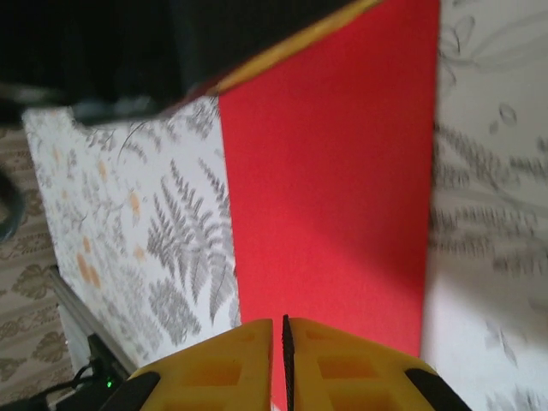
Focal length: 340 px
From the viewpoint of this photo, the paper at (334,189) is 11.7 centimetres away.
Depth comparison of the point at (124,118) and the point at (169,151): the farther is the point at (169,151).
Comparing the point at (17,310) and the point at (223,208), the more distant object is the point at (17,310).
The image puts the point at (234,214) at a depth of 16.0 centimetres.
